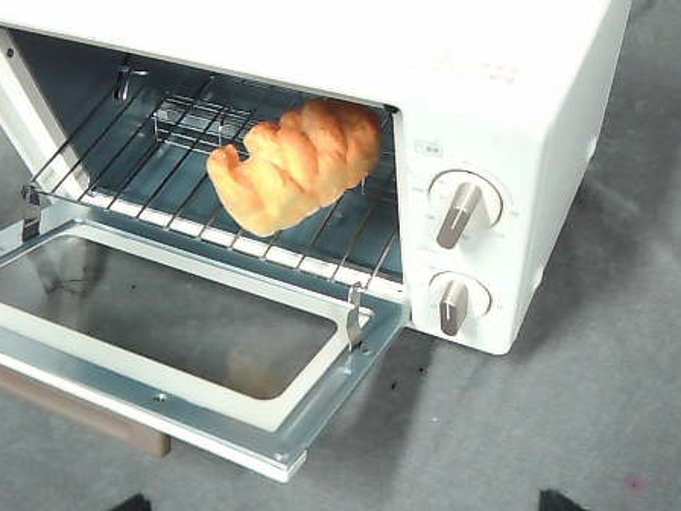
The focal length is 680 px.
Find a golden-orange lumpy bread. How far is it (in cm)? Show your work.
Location: (297, 166)
Endpoints: (277, 122), (325, 207)
Span in the image = √((325 - 277)² + (207 - 122)²) = 98 px
True span ≈ 5.4 cm
Depth = focal length × true span / span in the image = 680 × 5.4 / 98 = 37.5 cm
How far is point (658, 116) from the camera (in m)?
0.563
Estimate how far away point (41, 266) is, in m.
0.505
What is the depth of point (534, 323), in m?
0.470
